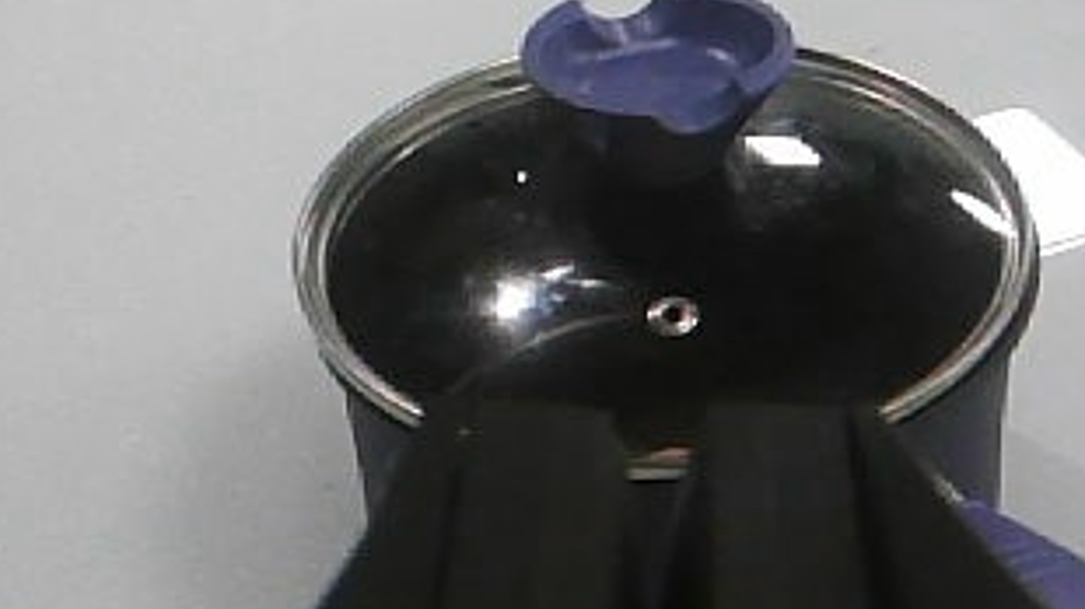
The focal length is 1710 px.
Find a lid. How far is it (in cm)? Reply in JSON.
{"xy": [848, 253], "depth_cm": 38.6}
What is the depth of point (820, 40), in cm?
65.3
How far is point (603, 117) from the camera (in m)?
0.365
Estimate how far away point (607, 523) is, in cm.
9.9
